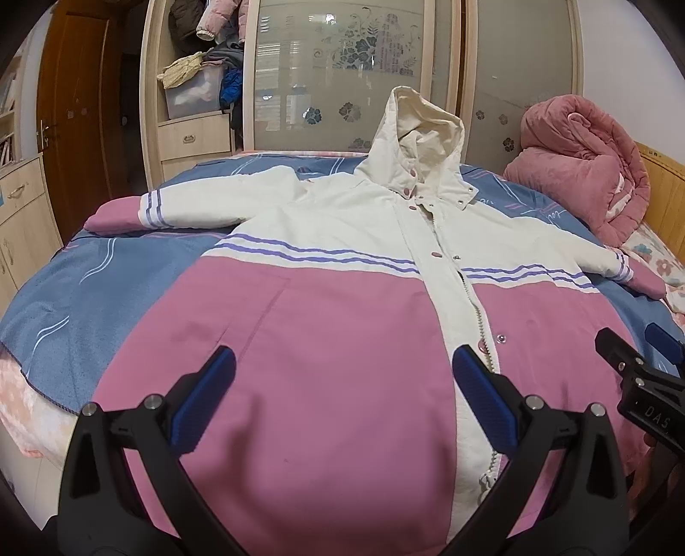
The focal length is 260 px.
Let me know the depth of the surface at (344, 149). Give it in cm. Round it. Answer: 109 cm.
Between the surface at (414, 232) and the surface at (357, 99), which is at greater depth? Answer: The surface at (357, 99).
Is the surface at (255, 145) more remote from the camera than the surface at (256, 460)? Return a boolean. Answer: True
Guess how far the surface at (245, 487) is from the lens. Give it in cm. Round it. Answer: 9 cm.
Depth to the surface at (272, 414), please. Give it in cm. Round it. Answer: 13 cm.
